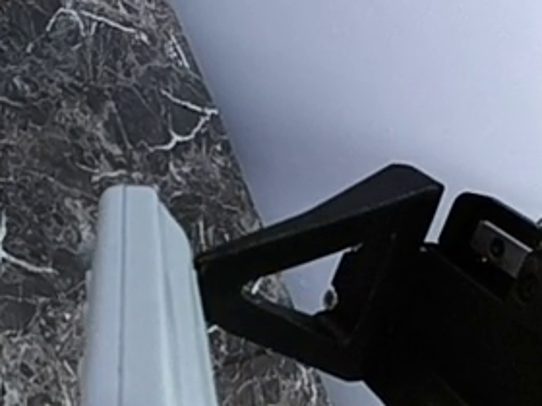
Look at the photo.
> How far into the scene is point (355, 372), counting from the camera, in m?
Around 0.20 m
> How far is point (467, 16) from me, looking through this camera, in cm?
Around 69 cm
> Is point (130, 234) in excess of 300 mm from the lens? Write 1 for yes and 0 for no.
0
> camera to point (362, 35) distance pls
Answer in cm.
Around 73 cm
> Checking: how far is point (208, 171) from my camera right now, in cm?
Around 62 cm
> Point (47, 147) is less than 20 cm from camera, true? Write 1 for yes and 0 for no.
0
